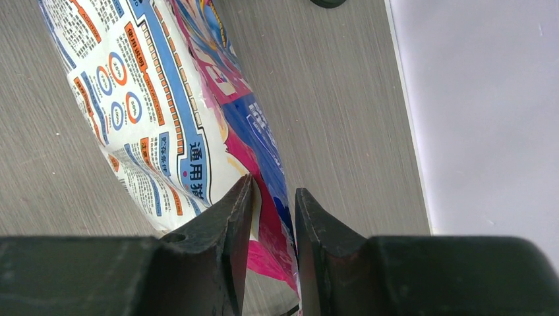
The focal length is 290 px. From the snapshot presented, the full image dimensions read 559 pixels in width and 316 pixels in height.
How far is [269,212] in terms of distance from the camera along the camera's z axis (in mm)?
152

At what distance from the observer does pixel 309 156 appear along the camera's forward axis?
19.73 inches

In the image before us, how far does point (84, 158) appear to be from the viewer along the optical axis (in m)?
0.368

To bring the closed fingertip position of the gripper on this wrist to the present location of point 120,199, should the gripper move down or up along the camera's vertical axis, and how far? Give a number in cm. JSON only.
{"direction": "down", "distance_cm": 3.9}

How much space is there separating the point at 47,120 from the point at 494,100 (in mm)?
647

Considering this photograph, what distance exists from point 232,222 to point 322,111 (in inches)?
17.13

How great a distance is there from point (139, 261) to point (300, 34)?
500mm

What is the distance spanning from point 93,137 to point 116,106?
6.78 inches

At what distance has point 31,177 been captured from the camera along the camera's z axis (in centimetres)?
34.8

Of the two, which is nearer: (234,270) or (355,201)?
(234,270)

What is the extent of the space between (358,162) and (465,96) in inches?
8.47

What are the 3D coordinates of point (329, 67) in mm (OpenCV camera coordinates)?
(85, -163, 505)

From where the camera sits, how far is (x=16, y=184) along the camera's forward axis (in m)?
0.343

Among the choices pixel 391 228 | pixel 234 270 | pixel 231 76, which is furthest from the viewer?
pixel 391 228

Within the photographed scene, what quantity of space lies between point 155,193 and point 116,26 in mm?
134

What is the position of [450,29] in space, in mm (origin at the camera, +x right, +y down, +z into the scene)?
(290, -222, 482)

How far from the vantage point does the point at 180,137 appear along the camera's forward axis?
0.187 metres

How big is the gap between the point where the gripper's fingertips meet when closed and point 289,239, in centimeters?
2.7

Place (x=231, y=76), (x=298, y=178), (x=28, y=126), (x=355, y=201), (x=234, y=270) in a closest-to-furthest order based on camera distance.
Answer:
(x=234, y=270) < (x=231, y=76) < (x=28, y=126) < (x=298, y=178) < (x=355, y=201)

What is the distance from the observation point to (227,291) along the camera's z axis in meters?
0.076

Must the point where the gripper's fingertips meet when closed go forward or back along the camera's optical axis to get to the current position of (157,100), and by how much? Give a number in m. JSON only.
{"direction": "forward", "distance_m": 0.045}

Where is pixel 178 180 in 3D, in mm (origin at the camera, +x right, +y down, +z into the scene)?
(-70, 15, 195)

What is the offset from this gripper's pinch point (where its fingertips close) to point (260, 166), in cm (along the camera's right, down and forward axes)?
(-0.8, -1.3, 0.5)

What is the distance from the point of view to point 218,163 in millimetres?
170

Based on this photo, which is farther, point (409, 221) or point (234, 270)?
point (409, 221)

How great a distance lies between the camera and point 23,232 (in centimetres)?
34.8
